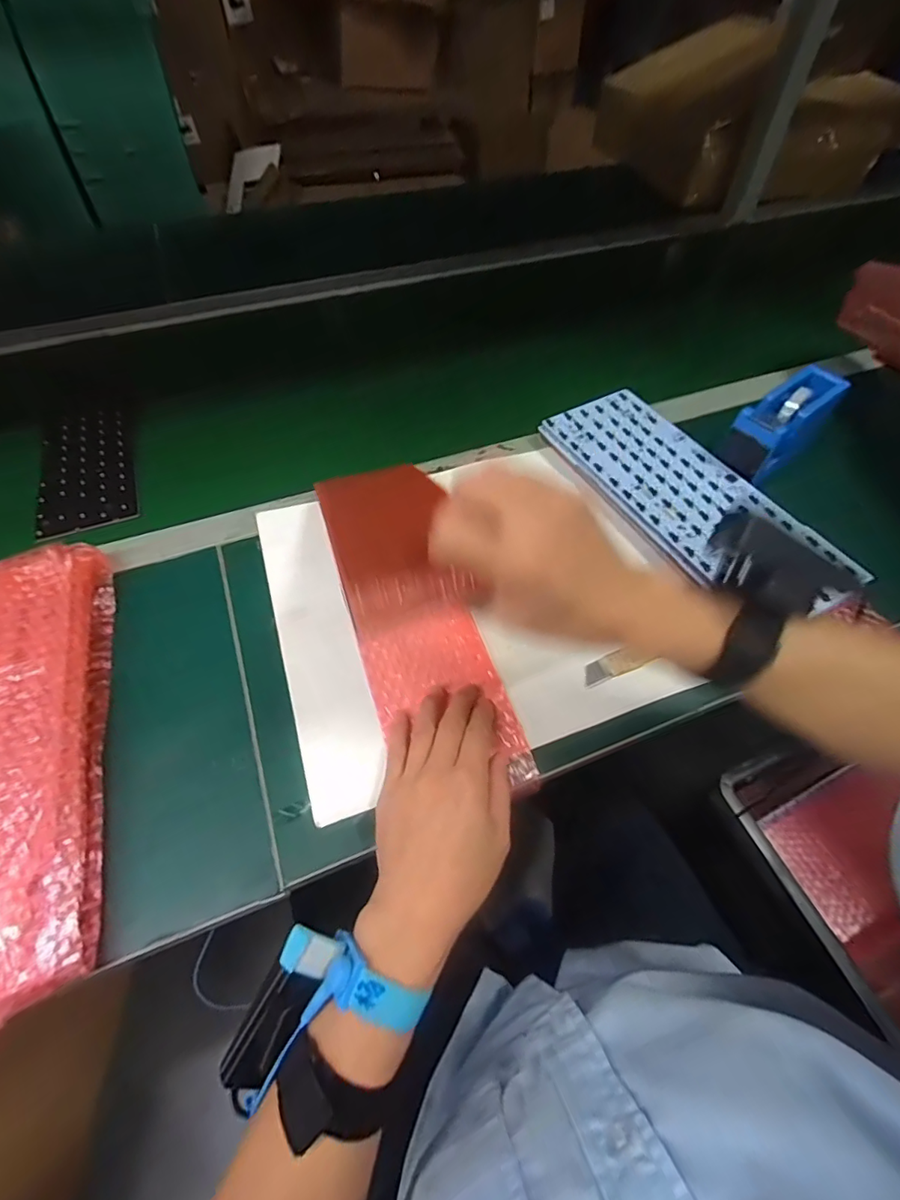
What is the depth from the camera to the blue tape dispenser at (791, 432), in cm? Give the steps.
Edge pixels: (729, 467), (839, 374)
Actual size parallel to the image plane ~ 14.2 cm
Apparent size = sqrt((839 - 729)**2 + (467 - 374)**2) = 144 px
Focal length ~ 500 px
Depth = focal length * actual size / apparent size = 500 * 14.2 / 144 = 49.3 cm
